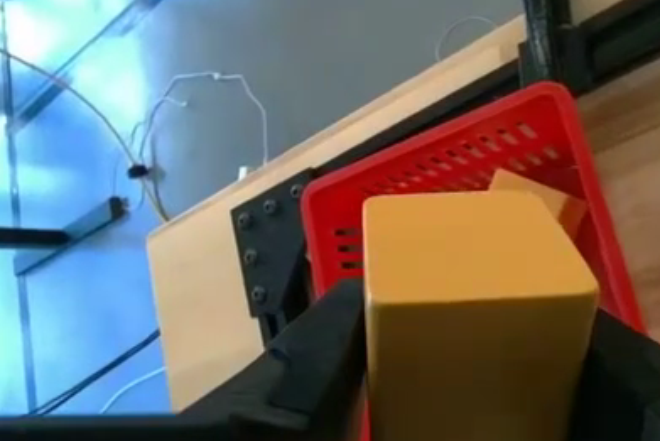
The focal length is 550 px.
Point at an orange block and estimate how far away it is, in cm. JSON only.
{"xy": [473, 323], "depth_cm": 7.2}
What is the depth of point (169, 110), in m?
1.72
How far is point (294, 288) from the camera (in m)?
0.27
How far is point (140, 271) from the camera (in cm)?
170.2
